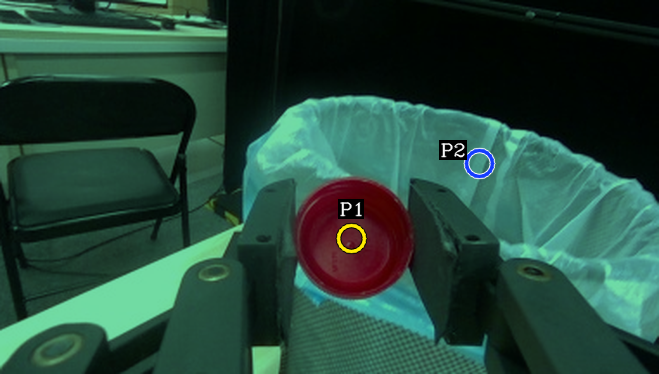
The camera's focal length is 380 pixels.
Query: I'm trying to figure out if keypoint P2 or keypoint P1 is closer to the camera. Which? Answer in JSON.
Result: {"answer": "keypoint P1"}
